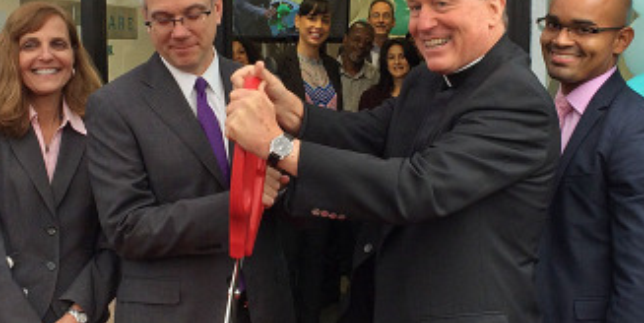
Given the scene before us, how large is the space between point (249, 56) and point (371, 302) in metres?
3.20

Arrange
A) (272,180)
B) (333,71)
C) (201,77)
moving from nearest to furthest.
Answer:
(272,180) < (201,77) < (333,71)

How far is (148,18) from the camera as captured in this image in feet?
6.66

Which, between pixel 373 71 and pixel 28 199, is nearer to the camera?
pixel 28 199

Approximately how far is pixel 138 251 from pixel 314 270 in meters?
2.80

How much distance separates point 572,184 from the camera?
1958 millimetres

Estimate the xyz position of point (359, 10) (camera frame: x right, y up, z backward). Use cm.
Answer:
(49, 199, -1213)

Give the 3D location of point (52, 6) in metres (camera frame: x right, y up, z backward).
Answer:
(-0.68, 0.39, -2.29)

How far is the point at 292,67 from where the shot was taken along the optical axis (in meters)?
4.62

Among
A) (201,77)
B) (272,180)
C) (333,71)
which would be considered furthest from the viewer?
(333,71)

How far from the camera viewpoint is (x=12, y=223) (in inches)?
84.9

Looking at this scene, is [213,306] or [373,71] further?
[373,71]

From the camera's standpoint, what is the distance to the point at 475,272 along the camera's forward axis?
1702 millimetres

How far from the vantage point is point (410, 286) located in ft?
5.78

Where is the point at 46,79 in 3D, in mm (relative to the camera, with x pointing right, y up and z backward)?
(-677, 201, -2217)

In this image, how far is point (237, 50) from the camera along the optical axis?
5.03m

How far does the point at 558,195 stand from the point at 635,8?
816mm

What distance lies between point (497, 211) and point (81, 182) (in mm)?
1040

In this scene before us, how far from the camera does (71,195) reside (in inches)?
86.3

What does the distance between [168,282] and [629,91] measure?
42.7 inches

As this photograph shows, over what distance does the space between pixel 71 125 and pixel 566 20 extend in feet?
3.98

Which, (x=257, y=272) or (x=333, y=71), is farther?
(x=333, y=71)

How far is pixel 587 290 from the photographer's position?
1945 mm
